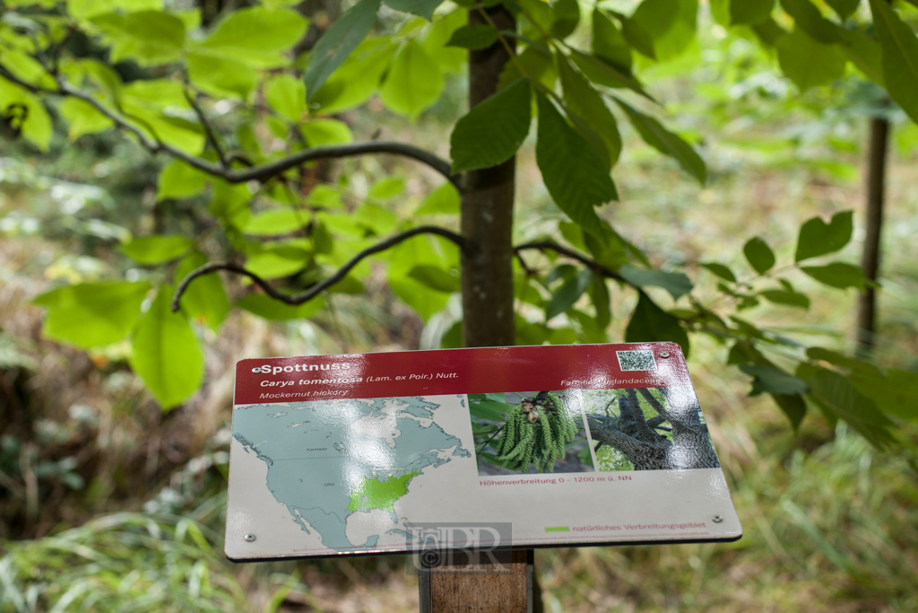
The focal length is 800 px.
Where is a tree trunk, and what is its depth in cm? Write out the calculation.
Location: (489, 214)
Endpoints: (487, 345), (489, 9)
Apparent size = sqrt((489 - 487)^2 + (345 - 9)^2) = 336 px
Actual size: about 27.8 cm
Depth = focal length * actual size / apparent size = 800 * 27.8 / 336 = 66.2 cm
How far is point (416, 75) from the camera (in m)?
0.714
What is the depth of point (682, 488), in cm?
45.7
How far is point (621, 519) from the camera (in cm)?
44.6
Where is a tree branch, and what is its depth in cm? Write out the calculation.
Location: (326, 281)
Endpoints: (172, 301), (466, 240)
Apparent size = sqrt((466 - 172)^2 + (301 - 240)^2) = 300 px
Actual size: about 23.3 cm
Depth = focal length * actual size / apparent size = 800 * 23.3 / 300 = 62.1 cm
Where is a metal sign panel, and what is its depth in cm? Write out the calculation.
Location: (471, 453)
Endpoints: (229, 460), (711, 446)
Apparent size = sqrt((711 - 229)^2 + (460 - 446)^2) = 482 px
Actual size: about 28.4 cm
Depth = focal length * actual size / apparent size = 800 * 28.4 / 482 = 47.1 cm
